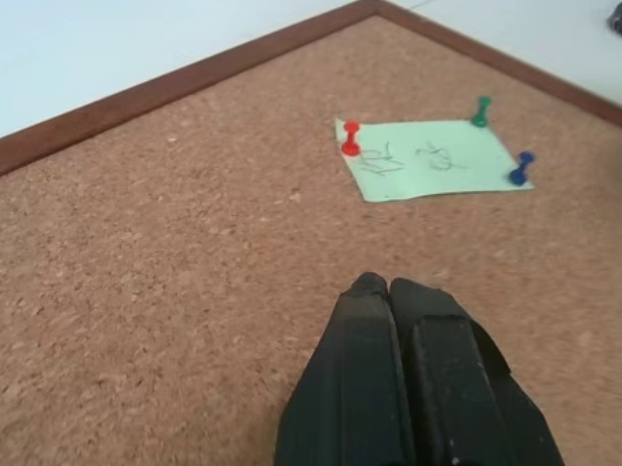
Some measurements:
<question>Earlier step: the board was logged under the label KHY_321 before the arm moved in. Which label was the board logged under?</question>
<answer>KHY_321</answer>
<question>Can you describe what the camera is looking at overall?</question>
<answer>The view shows a brown cork board with a wooden frame, set against a pale background. A piece of paper with dark handwriting is fixed to it with push pins. Black gripper fingers reach in from the bottom of the picture.</answer>
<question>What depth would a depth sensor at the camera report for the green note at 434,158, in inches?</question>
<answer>9</answer>
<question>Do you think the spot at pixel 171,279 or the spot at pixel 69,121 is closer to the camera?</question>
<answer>spot at pixel 171,279</answer>
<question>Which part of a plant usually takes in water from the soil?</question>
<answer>The roots</answer>
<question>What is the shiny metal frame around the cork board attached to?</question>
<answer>The frame along the board's edge looks like brown wood, not shiny metal.</answer>
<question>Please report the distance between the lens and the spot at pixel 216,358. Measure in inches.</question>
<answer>6</answer>
